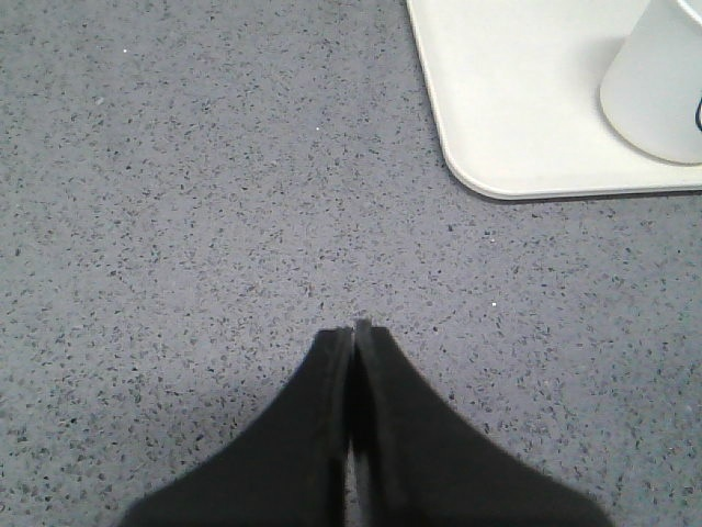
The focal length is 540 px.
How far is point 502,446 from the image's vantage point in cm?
24.4

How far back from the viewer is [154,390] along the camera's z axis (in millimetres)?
237

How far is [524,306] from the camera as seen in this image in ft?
0.894

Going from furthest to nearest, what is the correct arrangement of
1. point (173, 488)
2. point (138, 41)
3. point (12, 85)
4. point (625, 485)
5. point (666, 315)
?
point (138, 41) > point (12, 85) > point (666, 315) > point (625, 485) > point (173, 488)

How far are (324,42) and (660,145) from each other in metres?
0.216

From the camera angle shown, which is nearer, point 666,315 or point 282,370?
point 282,370

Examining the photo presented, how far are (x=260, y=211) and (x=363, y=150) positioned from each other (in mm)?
72

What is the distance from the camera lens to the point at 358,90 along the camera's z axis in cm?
33.8

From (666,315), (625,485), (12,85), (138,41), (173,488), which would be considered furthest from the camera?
(138,41)

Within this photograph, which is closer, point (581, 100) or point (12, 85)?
point (12, 85)

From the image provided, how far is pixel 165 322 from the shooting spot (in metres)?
0.253

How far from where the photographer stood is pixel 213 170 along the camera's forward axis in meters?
0.298

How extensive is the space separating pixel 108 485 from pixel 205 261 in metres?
0.105

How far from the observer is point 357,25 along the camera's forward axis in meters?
0.369

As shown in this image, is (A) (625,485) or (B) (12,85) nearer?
(A) (625,485)

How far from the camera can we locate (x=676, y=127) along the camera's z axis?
0.301 meters

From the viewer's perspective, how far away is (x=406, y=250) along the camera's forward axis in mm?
283

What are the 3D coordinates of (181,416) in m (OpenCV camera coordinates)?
(-0.073, 0.076, 0.233)

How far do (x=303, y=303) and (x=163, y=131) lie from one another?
0.438 feet

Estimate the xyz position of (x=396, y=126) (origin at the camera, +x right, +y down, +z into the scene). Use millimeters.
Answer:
(27, -68, 326)

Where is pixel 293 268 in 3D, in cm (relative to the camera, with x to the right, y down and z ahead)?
(-3.0, 1.5, 27.2)

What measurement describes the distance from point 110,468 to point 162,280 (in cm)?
8.5

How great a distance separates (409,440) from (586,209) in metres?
0.268
